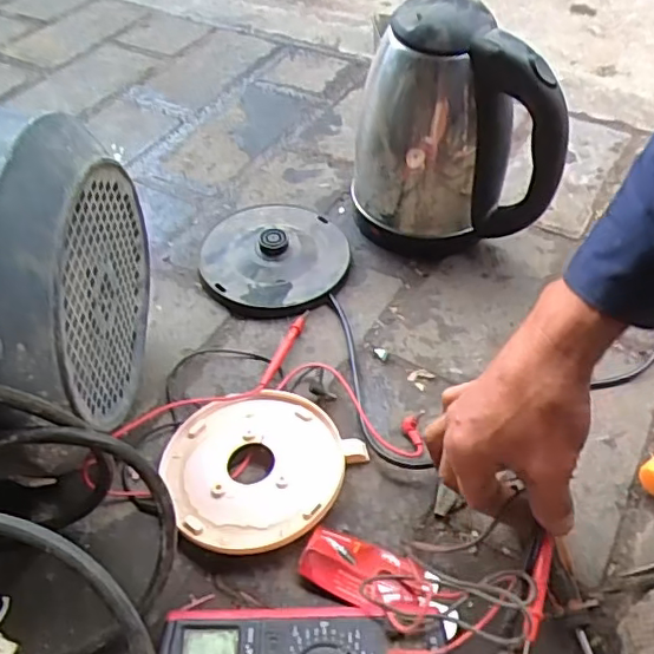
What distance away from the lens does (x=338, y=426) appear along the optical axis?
551 millimetres

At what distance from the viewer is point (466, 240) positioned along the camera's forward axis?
2.351 feet

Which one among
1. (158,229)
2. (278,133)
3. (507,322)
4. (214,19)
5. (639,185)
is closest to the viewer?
(639,185)

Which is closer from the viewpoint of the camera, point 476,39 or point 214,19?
point 476,39

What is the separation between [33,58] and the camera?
1.078 meters

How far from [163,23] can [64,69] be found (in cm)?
23.5

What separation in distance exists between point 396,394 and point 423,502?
4.06 inches

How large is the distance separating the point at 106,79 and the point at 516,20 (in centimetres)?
93.9

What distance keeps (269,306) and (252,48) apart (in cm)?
59.9

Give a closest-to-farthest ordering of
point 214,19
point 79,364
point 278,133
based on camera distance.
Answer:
1. point 79,364
2. point 278,133
3. point 214,19

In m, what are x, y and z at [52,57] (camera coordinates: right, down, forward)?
(-0.442, -0.435, 1.085)

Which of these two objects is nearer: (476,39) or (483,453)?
(483,453)

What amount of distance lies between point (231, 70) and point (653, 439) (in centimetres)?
78.6

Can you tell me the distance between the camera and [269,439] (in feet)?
1.759

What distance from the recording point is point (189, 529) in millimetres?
492

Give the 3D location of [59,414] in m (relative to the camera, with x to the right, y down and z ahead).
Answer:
(-0.157, 0.052, 0.395)

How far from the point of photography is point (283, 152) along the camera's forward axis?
842 millimetres

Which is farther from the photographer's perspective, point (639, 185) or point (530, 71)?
point (530, 71)

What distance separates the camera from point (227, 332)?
0.640m

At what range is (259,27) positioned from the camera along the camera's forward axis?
3.713 feet

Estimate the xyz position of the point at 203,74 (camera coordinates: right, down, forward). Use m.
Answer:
(-0.187, -0.382, 1.020)

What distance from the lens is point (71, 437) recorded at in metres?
0.396

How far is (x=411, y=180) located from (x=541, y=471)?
1.332 ft
